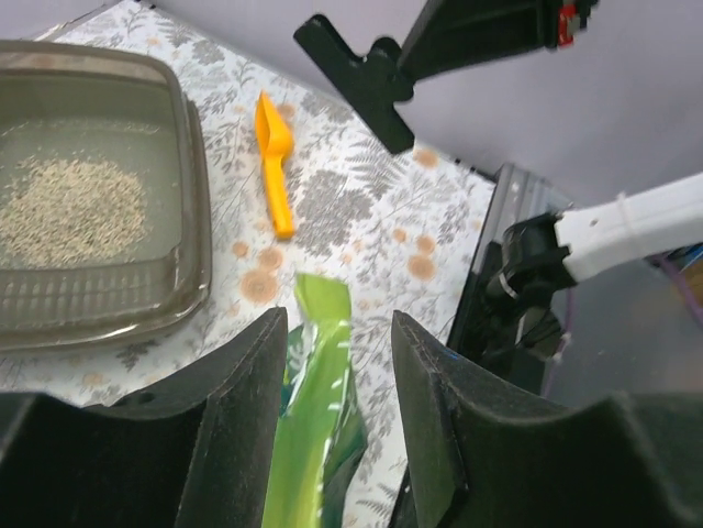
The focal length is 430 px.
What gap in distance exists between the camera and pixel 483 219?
66.8cm

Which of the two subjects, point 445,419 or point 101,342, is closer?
point 445,419

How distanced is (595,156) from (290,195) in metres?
0.489

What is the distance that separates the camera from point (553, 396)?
535mm

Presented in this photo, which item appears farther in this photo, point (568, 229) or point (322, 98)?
point (322, 98)

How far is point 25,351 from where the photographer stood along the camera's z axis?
0.356 metres

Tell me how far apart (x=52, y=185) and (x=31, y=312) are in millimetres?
213

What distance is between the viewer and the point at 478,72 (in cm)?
64.6

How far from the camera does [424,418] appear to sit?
89mm

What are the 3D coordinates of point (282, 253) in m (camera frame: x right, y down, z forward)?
(-0.076, -0.018, 0.546)

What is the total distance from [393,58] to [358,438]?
0.865 ft

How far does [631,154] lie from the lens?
25.72 inches

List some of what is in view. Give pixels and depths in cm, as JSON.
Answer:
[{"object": "box", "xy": [194, 165], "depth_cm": 47.4}]

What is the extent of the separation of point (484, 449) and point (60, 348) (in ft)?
1.337

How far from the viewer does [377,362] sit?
50.1cm

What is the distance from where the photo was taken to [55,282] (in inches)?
14.95

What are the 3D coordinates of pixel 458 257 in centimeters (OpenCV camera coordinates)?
(16.5, -1.4, 61.4)

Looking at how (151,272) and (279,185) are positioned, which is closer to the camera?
(151,272)
